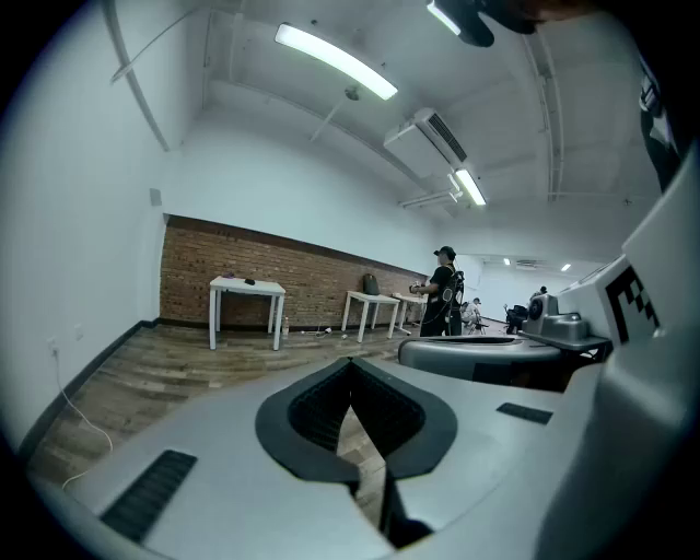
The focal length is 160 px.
Prompt: So how far away from us is the person @ <440, 288> in this picture (cm)?
Response: 191 cm

Prompt: Report the point-to-point distance between pixel <469, 284> and the person @ <440, 288>. Measure in cm.
Response: 456 cm

Prompt: Could you figure out which of pixel <206, 331> and pixel <220, 284> is farther away?
Response: Pixel <206, 331>

